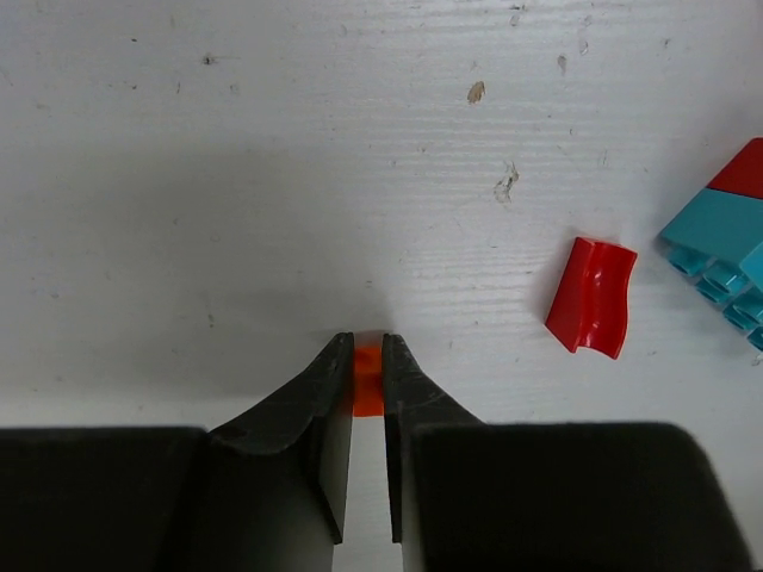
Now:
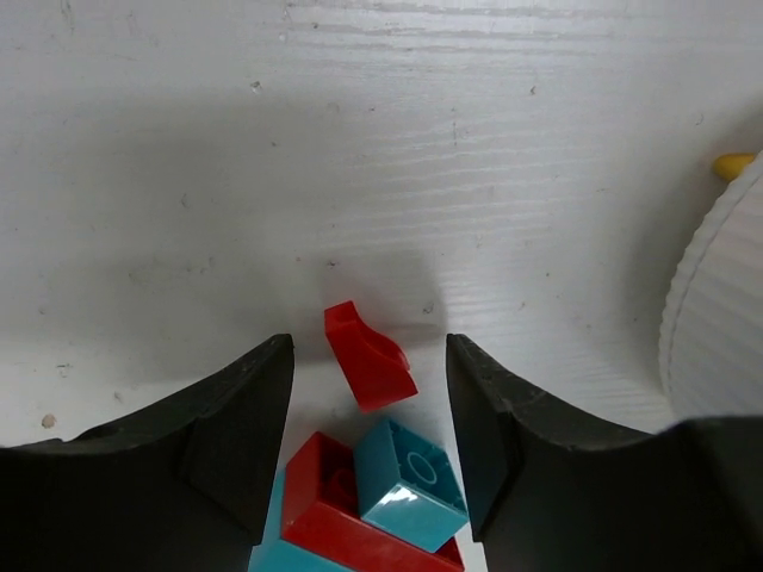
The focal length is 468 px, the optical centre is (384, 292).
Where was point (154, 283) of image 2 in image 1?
out of view
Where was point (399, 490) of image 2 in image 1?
out of view
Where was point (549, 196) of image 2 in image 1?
out of view
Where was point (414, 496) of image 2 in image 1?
out of view
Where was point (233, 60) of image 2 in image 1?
out of view
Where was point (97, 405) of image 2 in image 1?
[536, 75]
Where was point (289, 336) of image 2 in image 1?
on the gripper
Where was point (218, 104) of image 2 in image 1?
out of view
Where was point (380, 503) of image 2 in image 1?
out of view
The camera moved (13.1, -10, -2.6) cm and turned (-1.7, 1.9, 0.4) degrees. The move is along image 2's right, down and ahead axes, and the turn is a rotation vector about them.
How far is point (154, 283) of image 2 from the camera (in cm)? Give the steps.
Same point in image 1: out of view, so can't triangulate
Depth ≈ 13.8 cm
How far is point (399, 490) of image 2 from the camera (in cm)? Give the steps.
Same point in image 1: out of view, so can't triangulate
Depth ≈ 14.1 cm
